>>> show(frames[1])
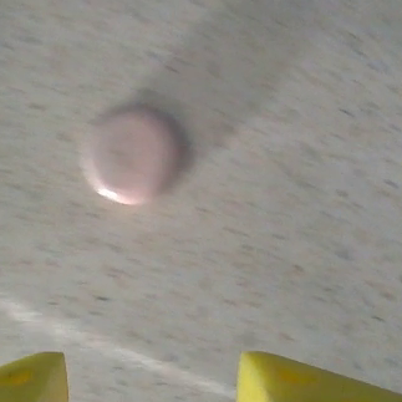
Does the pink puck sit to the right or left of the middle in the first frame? left
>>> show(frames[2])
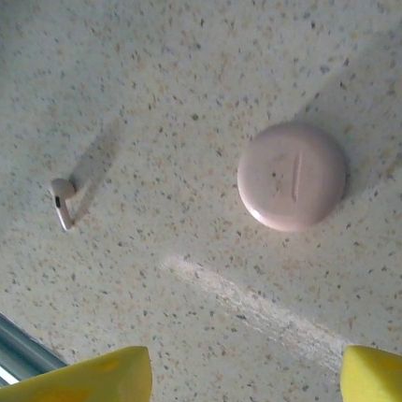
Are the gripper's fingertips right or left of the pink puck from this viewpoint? left
